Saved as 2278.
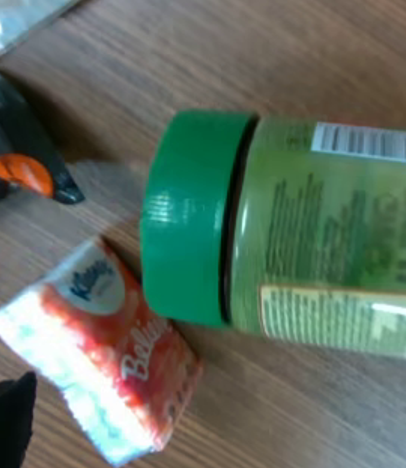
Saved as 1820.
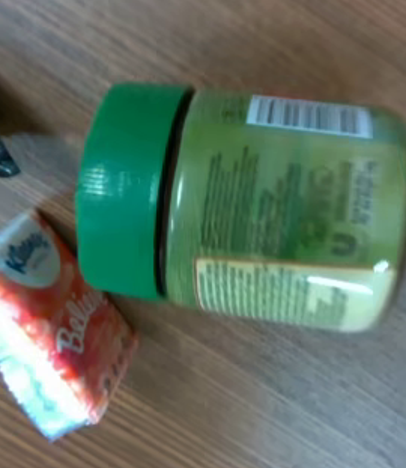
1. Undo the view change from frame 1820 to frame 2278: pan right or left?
right
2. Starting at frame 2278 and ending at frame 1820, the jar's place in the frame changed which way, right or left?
left
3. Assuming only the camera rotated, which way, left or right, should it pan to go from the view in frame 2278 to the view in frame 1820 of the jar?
right
